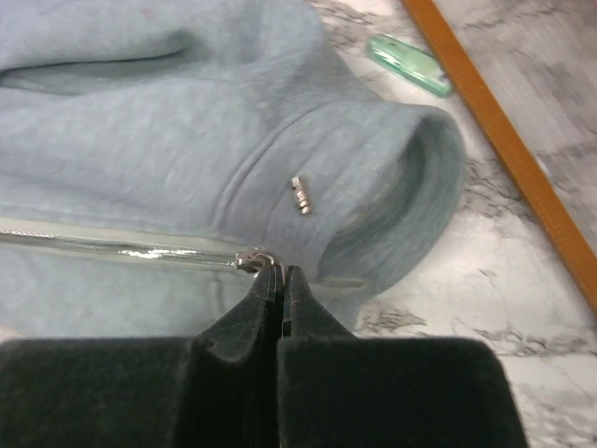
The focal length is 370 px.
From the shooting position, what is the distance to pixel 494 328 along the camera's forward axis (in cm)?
30.5

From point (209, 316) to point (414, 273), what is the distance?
7.20 inches

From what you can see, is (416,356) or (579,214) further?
(579,214)

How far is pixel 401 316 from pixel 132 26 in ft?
1.048

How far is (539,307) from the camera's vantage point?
11.73 inches

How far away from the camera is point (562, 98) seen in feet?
0.974

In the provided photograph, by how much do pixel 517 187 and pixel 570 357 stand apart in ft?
0.475

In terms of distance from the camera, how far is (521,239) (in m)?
0.302

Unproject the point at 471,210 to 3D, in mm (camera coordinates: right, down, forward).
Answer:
(146, -14, 312)

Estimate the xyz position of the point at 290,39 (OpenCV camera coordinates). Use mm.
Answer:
(-8, -144, 280)

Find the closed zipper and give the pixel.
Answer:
(122, 246)

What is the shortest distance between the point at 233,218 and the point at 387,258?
11.4cm

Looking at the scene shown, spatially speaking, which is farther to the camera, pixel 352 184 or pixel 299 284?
pixel 352 184

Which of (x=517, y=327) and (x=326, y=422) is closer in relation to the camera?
(x=326, y=422)

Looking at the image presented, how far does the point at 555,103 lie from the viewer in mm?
298

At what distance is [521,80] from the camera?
0.305 meters

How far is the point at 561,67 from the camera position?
0.977 ft

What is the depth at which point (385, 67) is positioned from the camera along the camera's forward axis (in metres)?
0.332
